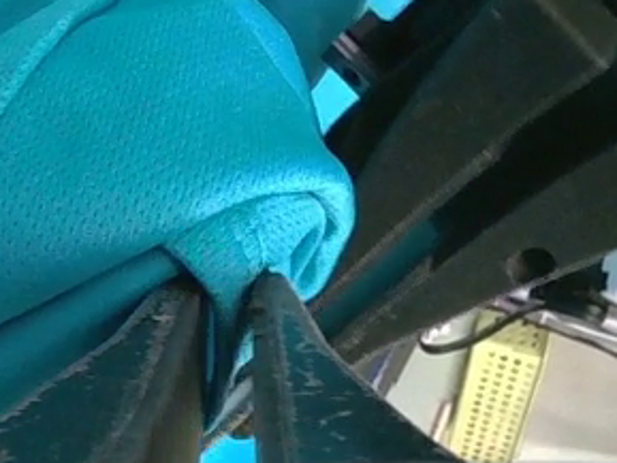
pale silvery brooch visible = No
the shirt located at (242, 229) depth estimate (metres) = 0.129
